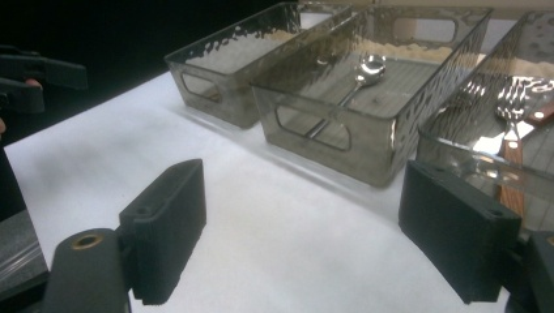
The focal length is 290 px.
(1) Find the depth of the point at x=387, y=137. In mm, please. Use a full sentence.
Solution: Measured from the camera, the point at x=387, y=137 is 214 mm away.
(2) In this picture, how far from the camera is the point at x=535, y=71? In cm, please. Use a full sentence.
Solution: The range from the camera to the point at x=535, y=71 is 33.1 cm.
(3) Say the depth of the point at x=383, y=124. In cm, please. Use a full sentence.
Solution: Seen from the camera, the point at x=383, y=124 lies at a depth of 20.7 cm.
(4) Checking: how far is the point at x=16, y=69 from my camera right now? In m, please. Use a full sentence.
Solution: Looking through the camera, the point at x=16, y=69 is about 0.286 m away.
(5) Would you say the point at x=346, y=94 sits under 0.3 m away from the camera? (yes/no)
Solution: no
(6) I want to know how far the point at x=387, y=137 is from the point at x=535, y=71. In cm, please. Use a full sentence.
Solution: A straight line from the point at x=387, y=137 to the point at x=535, y=71 would be 26.3 cm long.
